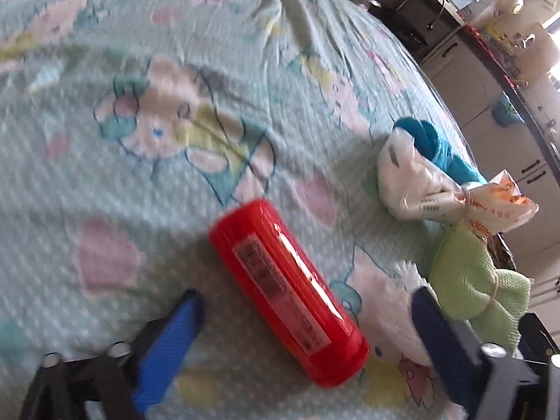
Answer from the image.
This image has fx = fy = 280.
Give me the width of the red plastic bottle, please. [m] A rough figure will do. Roughly 0.03 m.
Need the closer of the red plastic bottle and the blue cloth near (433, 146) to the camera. The red plastic bottle.
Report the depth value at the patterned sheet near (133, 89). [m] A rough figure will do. Roughly 0.13 m.
